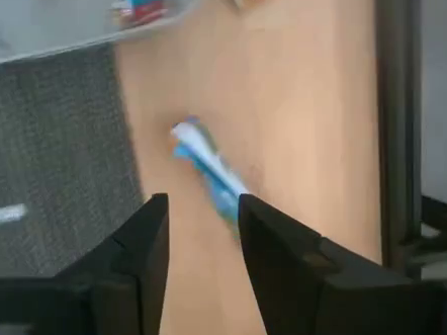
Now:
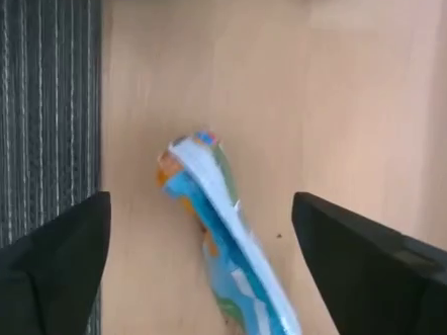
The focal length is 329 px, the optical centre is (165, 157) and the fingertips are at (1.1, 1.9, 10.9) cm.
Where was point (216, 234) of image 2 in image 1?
[207, 175]
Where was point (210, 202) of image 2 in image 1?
[199, 158]
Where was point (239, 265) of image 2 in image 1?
[225, 190]
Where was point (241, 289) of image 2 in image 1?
[230, 204]
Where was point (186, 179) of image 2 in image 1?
[183, 147]
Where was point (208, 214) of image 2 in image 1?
[200, 164]
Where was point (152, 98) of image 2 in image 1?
[156, 102]
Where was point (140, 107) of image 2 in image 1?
[149, 109]
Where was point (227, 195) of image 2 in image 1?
[210, 150]
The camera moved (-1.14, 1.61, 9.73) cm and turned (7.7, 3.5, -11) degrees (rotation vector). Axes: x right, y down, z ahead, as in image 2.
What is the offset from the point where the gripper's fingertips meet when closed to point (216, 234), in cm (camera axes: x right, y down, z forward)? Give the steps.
In image 1: (207, 175)
Lens distortion: small
With the camera's turn undone = (207, 175) rotated by (-7.7, -3.5, 11) degrees = (179, 225)
Shift in x = 179 - 216 = -37 px
Pixels from centre = 179 - 165 = 14 px
Depth = (focal length * move right - pixels from centre * move ahead) / shift = (329 * (-1.14) - 14 * 9.73) / (-37) = (-375.06 - 136.22) / (-37) = -511.28 / (-37) = 13.8 cm
Right of the camera = (x - centre x) * depth / focal length = (216 - 165) * 13.8 / 329 = 2.1 cm
Down from the camera = (y - centre y) * depth / focal length = (234 - 157) * 13.8 / 329 = 3.2 cm
Offset = (right, down, depth) - fingertips = (2.1, 3.2, 13.8) - (1.1, 1.9, 10.9) = (1.0, 1.3, 2.9) cm
Would closing now pinch that exact spot? no
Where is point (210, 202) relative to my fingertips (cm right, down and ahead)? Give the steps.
In image 1: (199, 158)
Lens distortion: small
With the camera's turn undone = (199, 158) rotated by (-7.7, -3.5, 11) degrees = (174, 207)
Shift in x = 174 - 210 = -36 px
Pixels from centre = 174 - 165 = 9 px
Depth = (focal length * move right - pixels from centre * move ahead) / shift = (329 * (-1.14) - 9 * 9.73) / (-36) = (-375.06 - 87.57) / (-36) = -462.63 / (-36) = 12.9 cm
Right of the camera = (x - centre x) * depth / focal length = (210 - 165) * 12.9 / 329 = 1.8 cm
Down from the camera = (y - centre y) * depth / focal length = (202 - 157) * 12.9 / 329 = 1.8 cm
Offset = (right, down, depth) - fingertips = (1.8, 1.8, 12.9) - (1.1, 1.9, 10.9) = (0.7, -0.1, 2.0) cm
Would closing now pinch that exact spot? no
